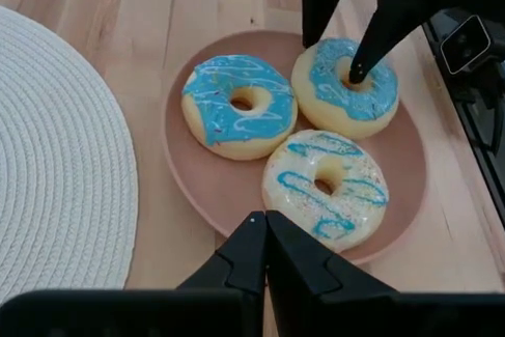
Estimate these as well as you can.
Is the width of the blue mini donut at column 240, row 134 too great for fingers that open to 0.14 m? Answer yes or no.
No.
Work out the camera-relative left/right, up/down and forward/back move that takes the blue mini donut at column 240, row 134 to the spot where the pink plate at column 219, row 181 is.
Left: 0.014 m / down: 0.031 m / forward: 0.005 m.
